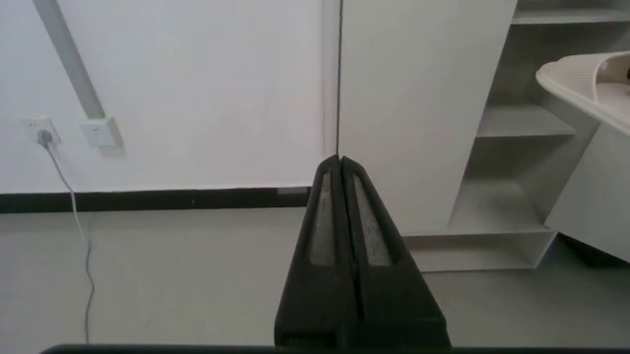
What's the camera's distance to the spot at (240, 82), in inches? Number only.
25.8

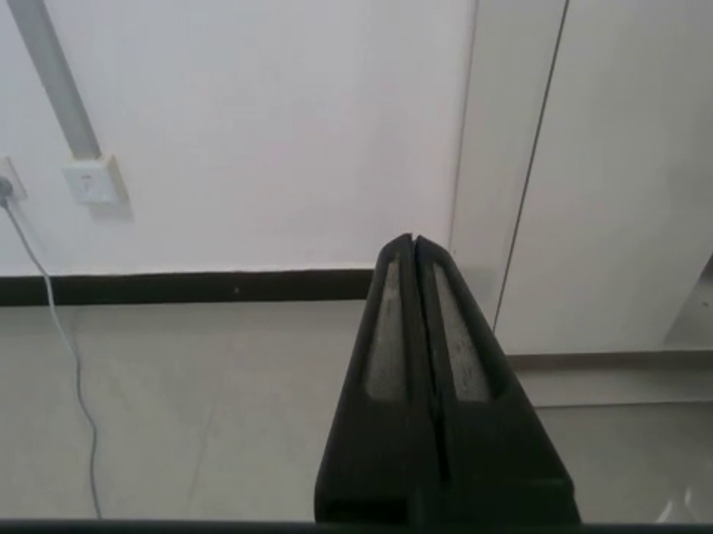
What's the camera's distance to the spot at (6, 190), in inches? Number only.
26.3

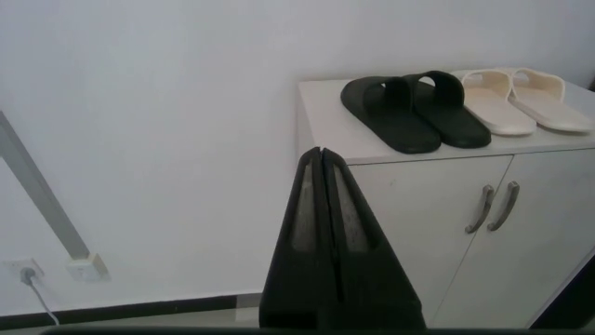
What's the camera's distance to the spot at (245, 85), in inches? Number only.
19.9

